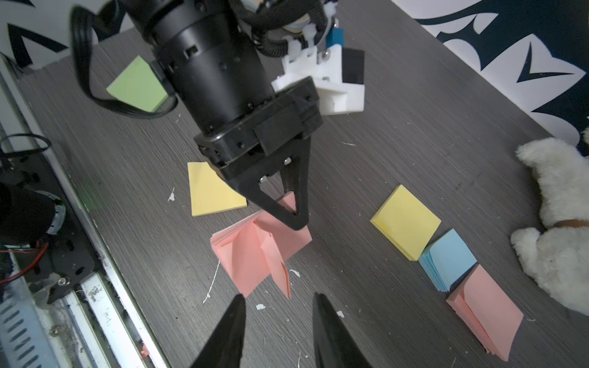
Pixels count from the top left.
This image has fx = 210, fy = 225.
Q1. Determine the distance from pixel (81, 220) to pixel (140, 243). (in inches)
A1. 3.4

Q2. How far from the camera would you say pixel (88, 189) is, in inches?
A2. 11.8

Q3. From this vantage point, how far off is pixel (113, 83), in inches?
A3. 13.7

